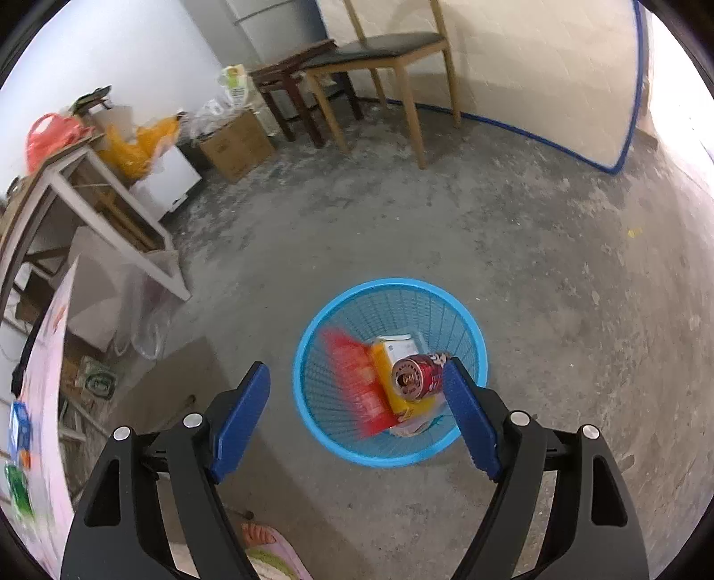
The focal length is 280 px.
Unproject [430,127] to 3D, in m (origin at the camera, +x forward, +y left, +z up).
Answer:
(0.919, -0.307, 0.665)

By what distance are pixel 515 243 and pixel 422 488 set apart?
0.571 m

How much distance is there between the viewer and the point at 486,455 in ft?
0.211

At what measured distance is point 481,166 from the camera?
734 millimetres

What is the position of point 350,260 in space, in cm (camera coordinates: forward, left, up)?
(70.2, 0.7, 8.8)

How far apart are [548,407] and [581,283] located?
0.292 m

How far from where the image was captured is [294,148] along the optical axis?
1.159m

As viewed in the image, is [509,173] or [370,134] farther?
[370,134]

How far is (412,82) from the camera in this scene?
0.920 meters

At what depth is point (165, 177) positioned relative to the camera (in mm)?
1129

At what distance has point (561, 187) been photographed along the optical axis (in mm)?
601

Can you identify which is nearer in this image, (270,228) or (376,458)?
(376,458)

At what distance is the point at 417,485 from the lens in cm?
40.1

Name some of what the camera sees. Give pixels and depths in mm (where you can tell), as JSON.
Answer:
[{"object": "cardboard box", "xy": [237, 143], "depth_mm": 1059}, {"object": "white-framed table", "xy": [114, 237]}, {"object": "blurred red wrapper", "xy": [353, 379]}, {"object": "red can", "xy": [415, 377]}, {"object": "wooden chair", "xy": [393, 58]}, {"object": "orange-and-white carton", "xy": [393, 353]}]

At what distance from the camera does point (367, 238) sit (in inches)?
28.44

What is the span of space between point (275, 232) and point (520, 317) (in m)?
0.752

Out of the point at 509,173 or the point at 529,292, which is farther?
the point at 509,173

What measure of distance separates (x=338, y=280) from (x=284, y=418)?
1.167 ft
